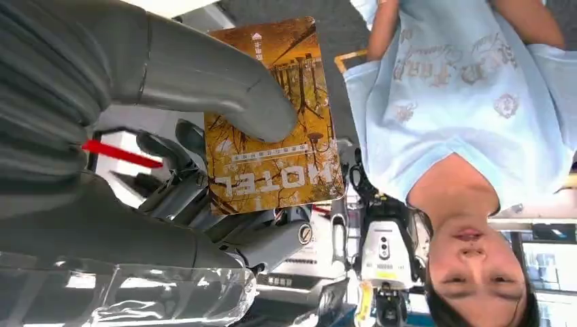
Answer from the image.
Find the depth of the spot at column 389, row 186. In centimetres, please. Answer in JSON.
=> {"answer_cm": 66.2}
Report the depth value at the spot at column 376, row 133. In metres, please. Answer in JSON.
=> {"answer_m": 0.654}
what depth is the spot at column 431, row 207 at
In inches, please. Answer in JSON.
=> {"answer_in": 23.2}
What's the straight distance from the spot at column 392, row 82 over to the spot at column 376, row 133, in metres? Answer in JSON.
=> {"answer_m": 0.114}
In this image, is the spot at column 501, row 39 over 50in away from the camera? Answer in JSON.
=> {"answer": false}
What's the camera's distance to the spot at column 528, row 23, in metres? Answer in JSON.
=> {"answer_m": 0.569}
